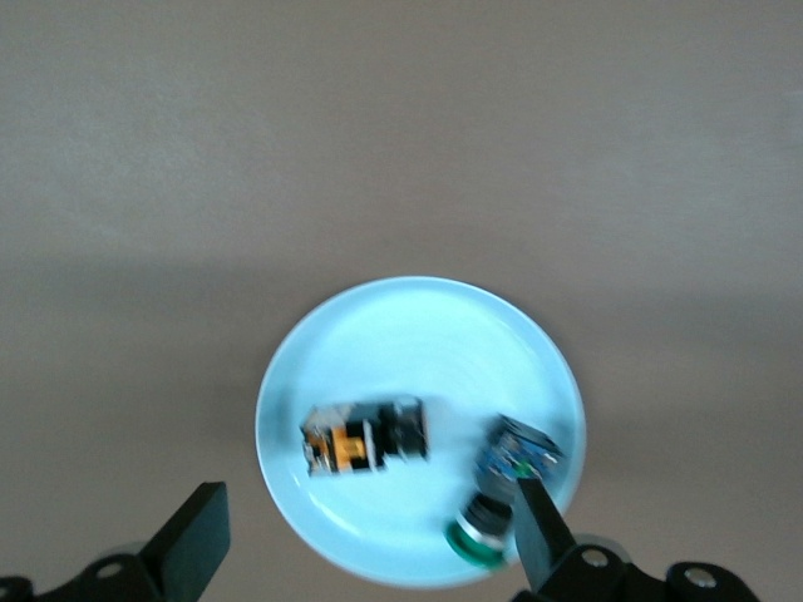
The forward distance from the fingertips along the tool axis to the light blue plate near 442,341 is 12.4 centimetres.
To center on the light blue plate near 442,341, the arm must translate right.
